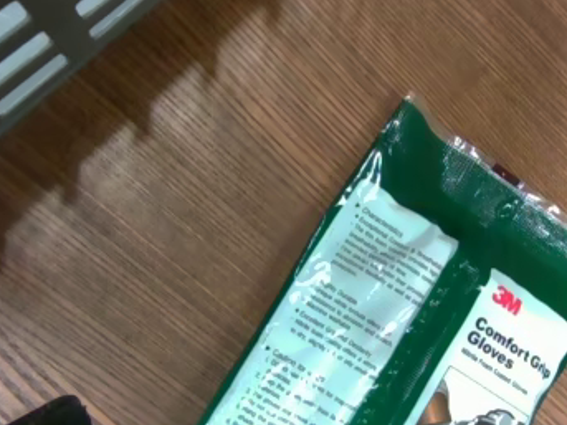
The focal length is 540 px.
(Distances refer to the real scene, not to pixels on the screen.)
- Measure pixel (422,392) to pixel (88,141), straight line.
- 168 millimetres
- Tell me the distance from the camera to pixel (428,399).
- 215 millimetres
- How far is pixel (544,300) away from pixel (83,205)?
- 201 millimetres
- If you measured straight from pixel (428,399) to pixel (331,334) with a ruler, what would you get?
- 50 millimetres
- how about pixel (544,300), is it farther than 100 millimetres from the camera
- yep
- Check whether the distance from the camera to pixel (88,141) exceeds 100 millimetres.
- yep
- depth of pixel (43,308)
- 222 millimetres
